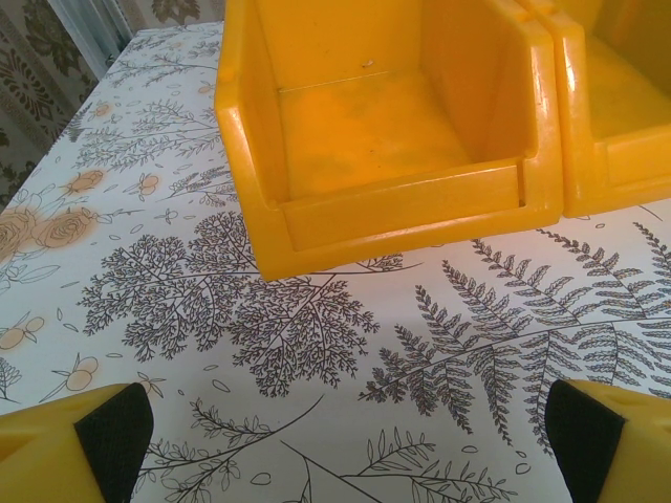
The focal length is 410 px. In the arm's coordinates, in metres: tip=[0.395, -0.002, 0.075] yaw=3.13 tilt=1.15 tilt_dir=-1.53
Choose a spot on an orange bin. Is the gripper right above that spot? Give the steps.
Orange bin: at (388, 136)
Spot straight below the gripper: (366, 463)
Gap right in the image ≈ 0.022 m
Gap up in the image ≈ 0.172 m
Image right, in the arm's axes = (cos(yaw), sin(yaw)) = (cos(3.13), sin(3.13)) = (-1.000, 0.012)
Image up, in the arm's axes = (-sin(yaw), cos(yaw)) = (-0.012, -1.000)
Move = gap right * image right + gap up * image up = 0.022 * (-1.000, 0.012) + 0.172 * (-0.012, -1.000) = (-0.024, -0.172) m
Goal = tip + move = (0.395, -0.002) + (-0.024, -0.172) = (0.371, -0.174) m
Length of the move = sqrt((-0.024)^2 + (-0.172)^2) = 0.174 m
Lined up (within 0.02 m)? 0.174 >= 0.02, so no
